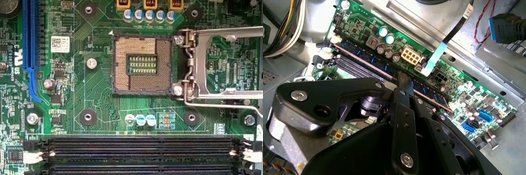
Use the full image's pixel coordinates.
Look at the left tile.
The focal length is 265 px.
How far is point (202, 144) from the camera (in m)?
0.190
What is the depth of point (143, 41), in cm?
18.7
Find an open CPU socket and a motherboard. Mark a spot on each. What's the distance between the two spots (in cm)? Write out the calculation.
Open CPU socket: at (144, 63), depth ≈ 18.9 cm
Motherboard: at (97, 90), depth ≈ 18.9 cm
Gap across the image ≈ 3.9 cm
Depth gap = 18.9 - 18.9 = 0.0 cm
Straight-line distance = √(gap across the image² + depth gap²) = √(3.9² + 0.0²) = 3.9 cm
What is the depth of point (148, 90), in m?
0.190
